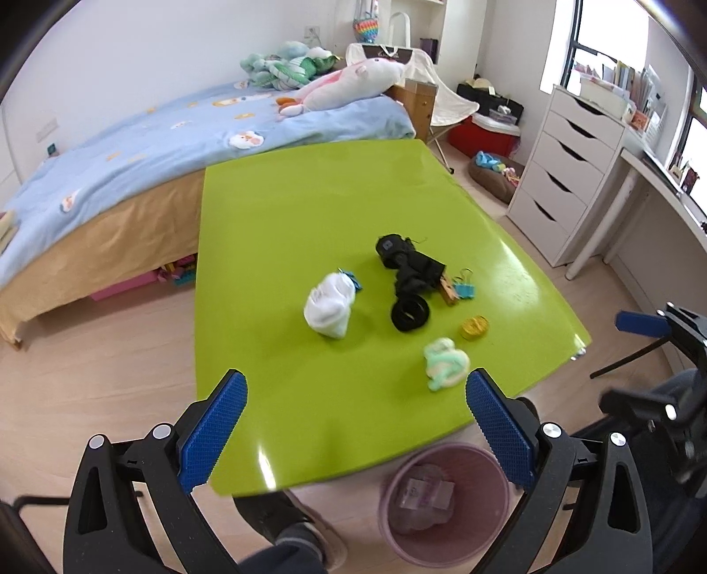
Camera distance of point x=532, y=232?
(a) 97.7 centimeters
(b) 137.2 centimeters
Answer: a
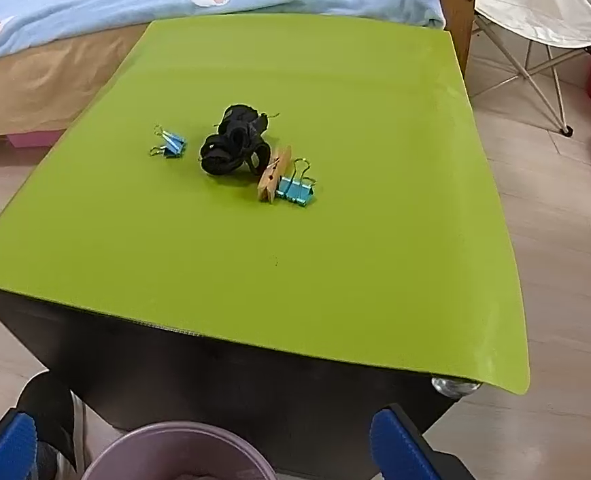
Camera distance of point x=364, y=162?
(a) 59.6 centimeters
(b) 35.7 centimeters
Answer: b
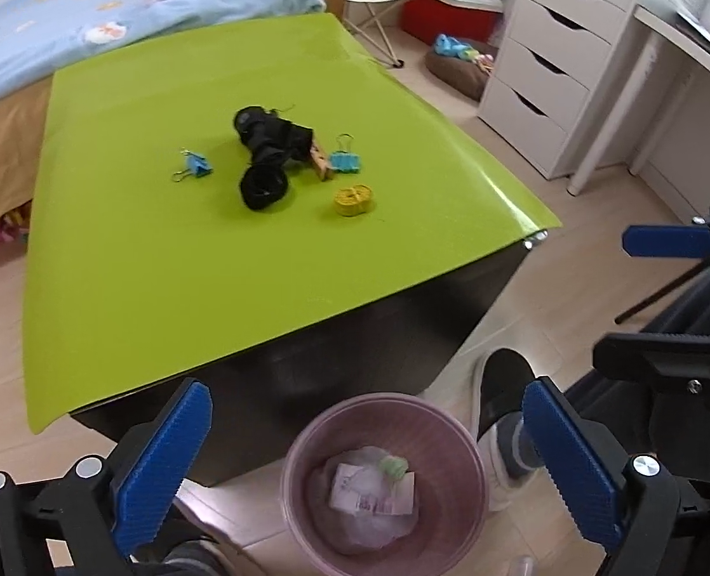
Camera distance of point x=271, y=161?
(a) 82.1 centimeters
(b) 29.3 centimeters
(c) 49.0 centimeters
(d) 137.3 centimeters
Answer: b
